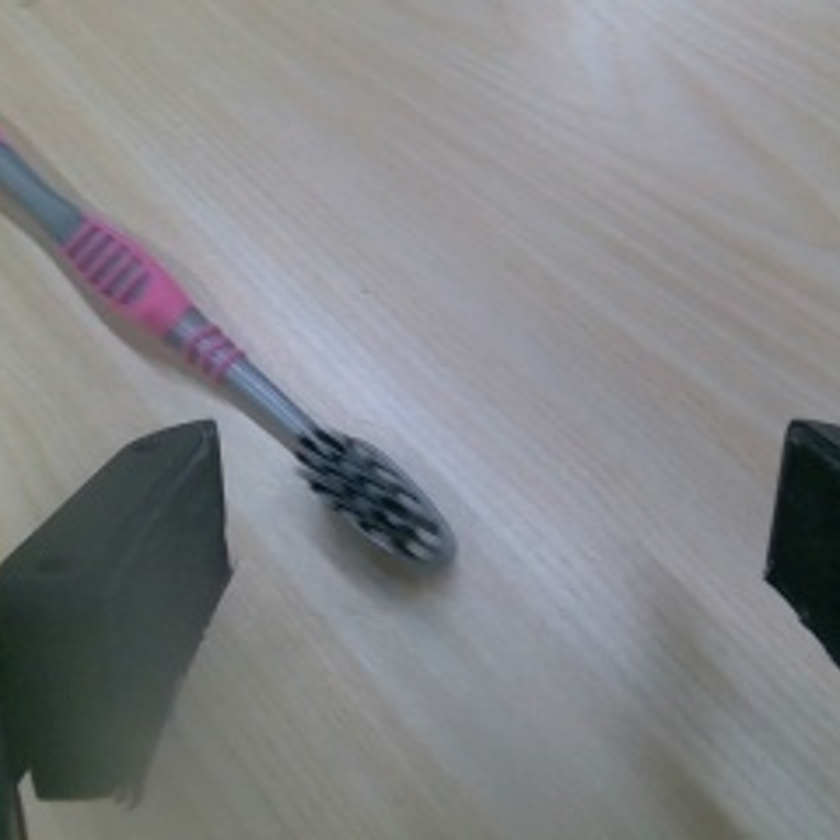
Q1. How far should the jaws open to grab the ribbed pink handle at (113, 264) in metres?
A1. 0.013 m

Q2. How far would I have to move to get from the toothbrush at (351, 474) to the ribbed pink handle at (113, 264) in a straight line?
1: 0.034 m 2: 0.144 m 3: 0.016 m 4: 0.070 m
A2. 4: 0.070 m

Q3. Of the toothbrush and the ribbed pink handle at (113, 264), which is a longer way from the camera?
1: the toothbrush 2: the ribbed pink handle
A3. 2: the ribbed pink handle

